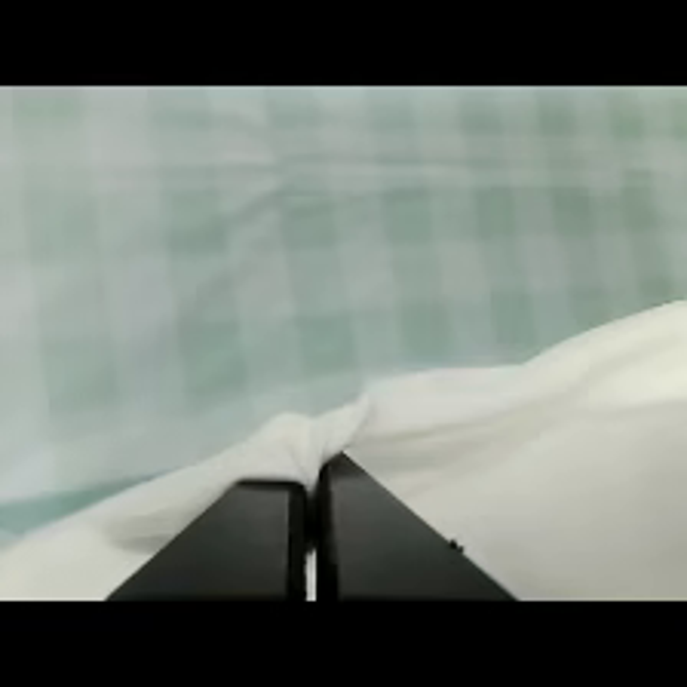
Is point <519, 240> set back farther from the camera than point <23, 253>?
Yes.

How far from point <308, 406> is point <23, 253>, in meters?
0.187

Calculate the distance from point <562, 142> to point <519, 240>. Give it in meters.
0.095

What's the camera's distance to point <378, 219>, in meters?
0.499

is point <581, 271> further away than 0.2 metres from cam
Yes.

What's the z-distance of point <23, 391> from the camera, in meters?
0.392

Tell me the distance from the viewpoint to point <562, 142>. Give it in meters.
0.574

